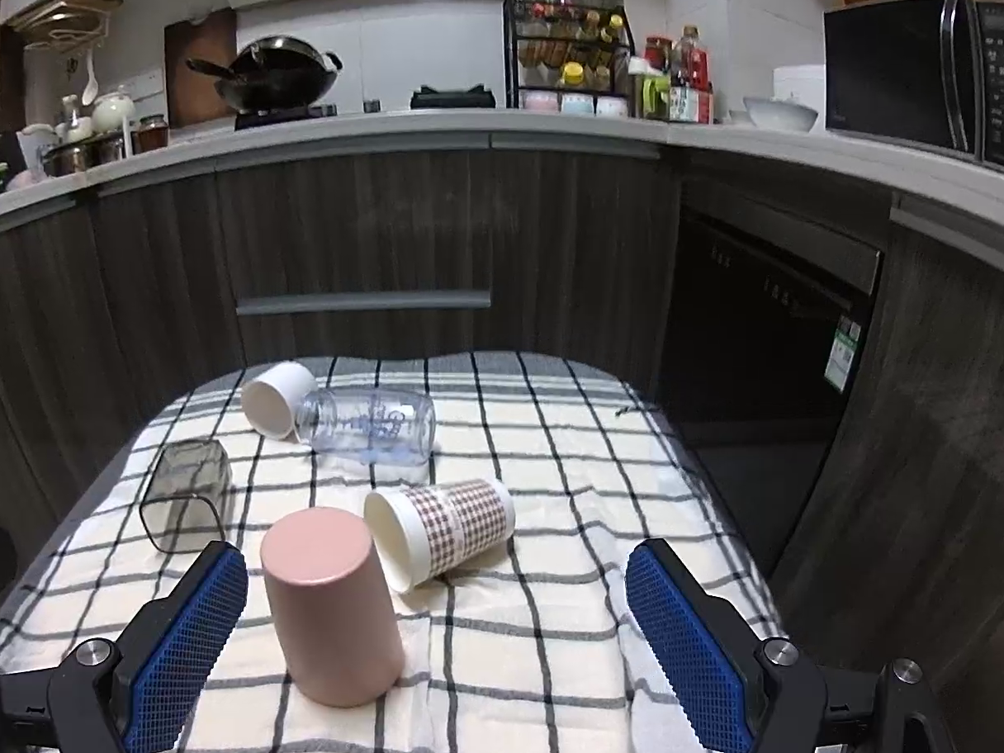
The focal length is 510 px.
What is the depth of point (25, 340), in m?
0.831
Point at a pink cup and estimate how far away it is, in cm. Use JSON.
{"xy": [332, 615], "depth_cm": 22.8}
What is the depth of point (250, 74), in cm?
97.4
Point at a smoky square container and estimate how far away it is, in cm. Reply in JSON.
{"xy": [184, 494], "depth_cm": 35.6}
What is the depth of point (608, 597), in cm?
33.0
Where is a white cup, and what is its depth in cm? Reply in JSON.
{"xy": [276, 395], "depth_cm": 49.9}
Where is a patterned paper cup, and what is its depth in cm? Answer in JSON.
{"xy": [442, 528], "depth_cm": 32.8}
